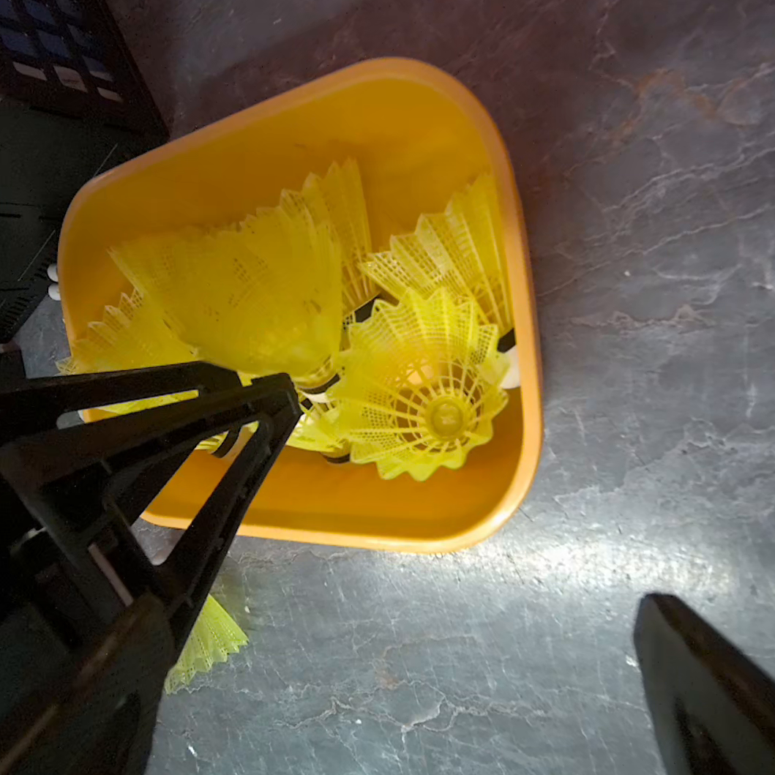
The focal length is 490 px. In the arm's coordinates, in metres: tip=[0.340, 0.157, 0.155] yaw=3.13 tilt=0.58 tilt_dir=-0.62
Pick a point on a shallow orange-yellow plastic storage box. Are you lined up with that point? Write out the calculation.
Shallow orange-yellow plastic storage box: pixel (391, 114)
Spot straight below the gripper: (514, 481)
Offset right in the image ≈ -0.057 m
Offset up in the image ≈ 0.119 m
Image right, in the arm's axes = (cos(yaw), sin(yaw)) = (cos(3.13), sin(3.13)) = (-1.000, 0.012)
Image up, in the arm's axes = (-sin(yaw), cos(yaw)) = (-0.012, -1.000)
Move = offset right * image right + offset up * image up = -0.057 * (-1.000, 0.012) + 0.119 * (-0.012, -1.000) = (0.056, -0.120) m
Goal = tip + move = (0.340, 0.157) + (0.056, -0.120) = (0.396, 0.037) m
Length of the move = sqrt(0.056^2 + (-0.120)^2) = 0.132 m
Lined up (within 0.02 m)? 0.132 >= 0.02, so no
